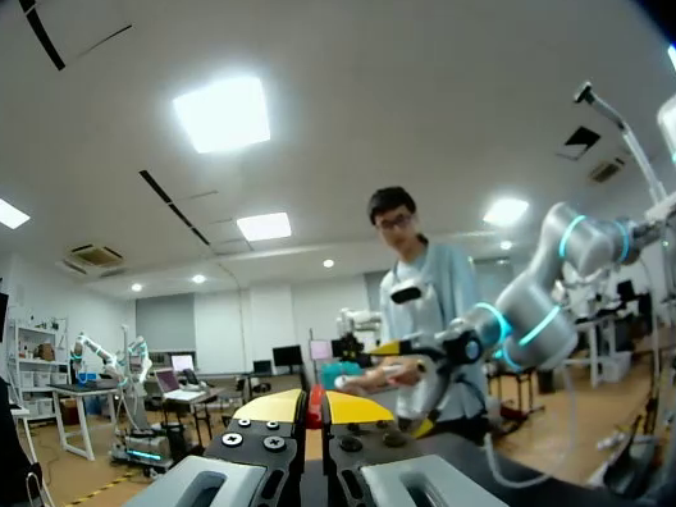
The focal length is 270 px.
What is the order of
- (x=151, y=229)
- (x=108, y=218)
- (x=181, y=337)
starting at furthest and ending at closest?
1. (x=181, y=337)
2. (x=151, y=229)
3. (x=108, y=218)

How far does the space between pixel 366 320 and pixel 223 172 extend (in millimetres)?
1734

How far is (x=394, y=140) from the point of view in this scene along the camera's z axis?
2170 millimetres

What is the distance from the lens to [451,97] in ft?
5.627

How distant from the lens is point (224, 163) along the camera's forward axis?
2054 millimetres

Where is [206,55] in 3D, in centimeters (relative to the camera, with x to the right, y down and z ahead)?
(-71.1, -116.2, 111.3)

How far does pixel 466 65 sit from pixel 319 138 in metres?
1.298

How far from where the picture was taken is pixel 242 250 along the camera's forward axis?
149.99 inches

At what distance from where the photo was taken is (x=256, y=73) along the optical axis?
1350 mm

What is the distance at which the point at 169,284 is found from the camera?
420.0 centimetres

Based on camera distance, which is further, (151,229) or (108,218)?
(151,229)

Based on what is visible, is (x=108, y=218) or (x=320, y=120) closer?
(x=320, y=120)

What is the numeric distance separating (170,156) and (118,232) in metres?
1.553

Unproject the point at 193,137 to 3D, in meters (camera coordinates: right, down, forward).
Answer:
(-1.000, -0.852, 1.615)

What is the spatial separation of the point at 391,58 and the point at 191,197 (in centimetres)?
214.6

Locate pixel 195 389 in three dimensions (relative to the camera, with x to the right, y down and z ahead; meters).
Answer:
(-1.355, 1.292, 2.097)

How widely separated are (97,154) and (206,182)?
3.528 ft

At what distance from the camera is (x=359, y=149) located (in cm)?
223.3

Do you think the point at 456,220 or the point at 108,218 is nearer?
the point at 108,218

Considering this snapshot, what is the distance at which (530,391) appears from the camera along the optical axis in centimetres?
200.8

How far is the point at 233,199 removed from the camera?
101.55 inches

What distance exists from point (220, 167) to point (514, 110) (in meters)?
2.631

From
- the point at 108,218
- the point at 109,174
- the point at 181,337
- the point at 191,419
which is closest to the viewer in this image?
the point at 109,174
